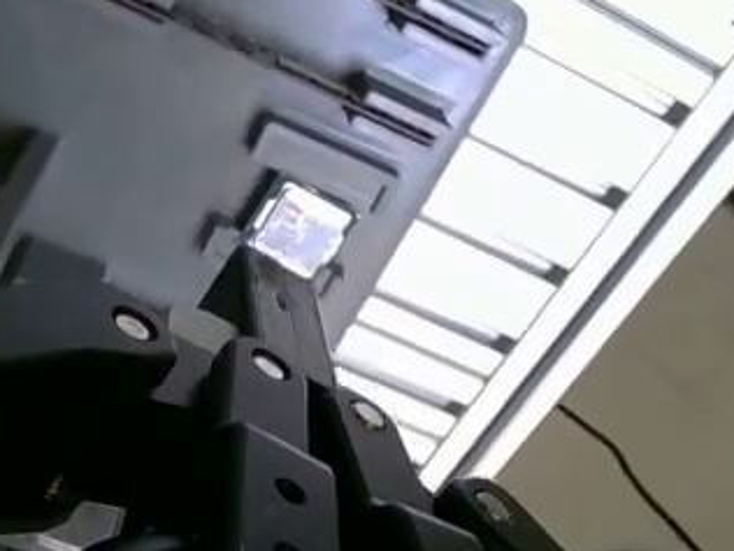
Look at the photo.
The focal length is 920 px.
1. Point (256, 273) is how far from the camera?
15.3 centimeters
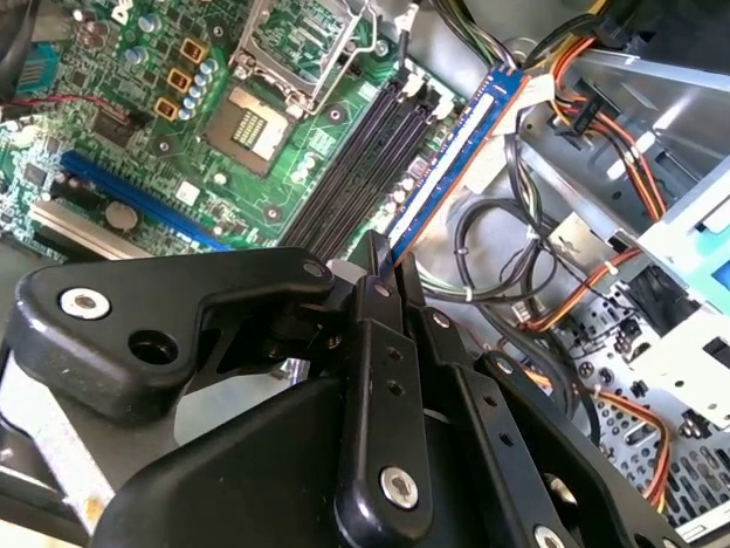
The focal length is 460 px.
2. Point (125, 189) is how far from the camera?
29.0 centimeters
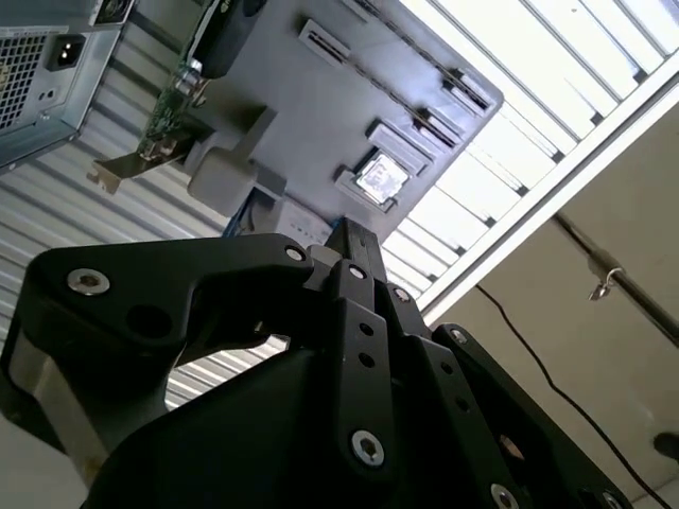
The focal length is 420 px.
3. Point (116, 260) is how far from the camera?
7.7 centimeters
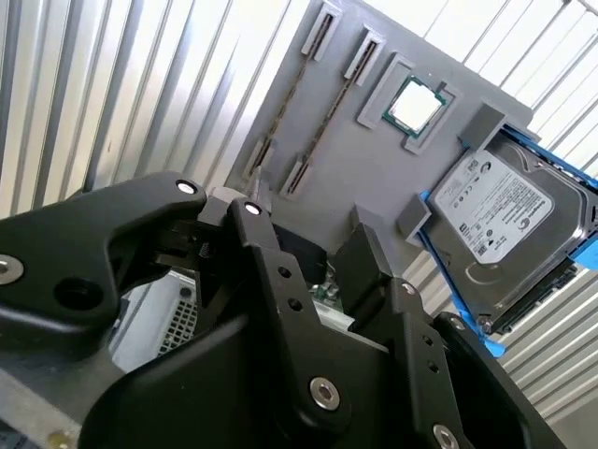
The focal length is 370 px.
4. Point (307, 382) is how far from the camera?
6.2 centimeters
